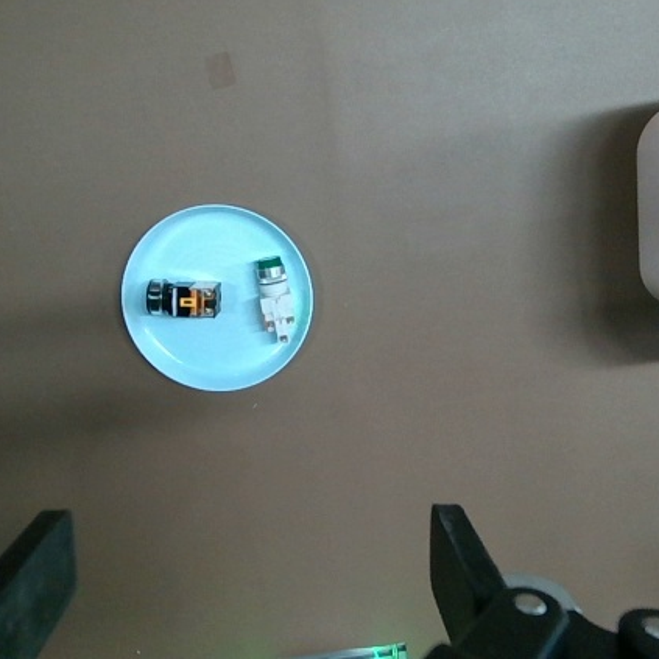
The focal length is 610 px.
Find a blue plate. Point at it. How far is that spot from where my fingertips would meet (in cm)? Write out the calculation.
Where the fingertips would meet: at (257, 519), depth ≈ 16.4 cm
Blue plate: at (212, 242), depth ≈ 58.7 cm
Forward = object depth - fingertip depth = 58.7 - 16.4 = 42.3 cm
Right of the fingertips ≈ -7.0 cm
Down from the fingertips ≈ -11.0 cm
Straight-line distance = √(forward² + right² + down²) = √(42.3² + (-7.0)² + (-11.0)²) = 44.3 cm
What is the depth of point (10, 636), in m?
0.116
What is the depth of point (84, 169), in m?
0.575
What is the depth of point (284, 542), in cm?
65.5
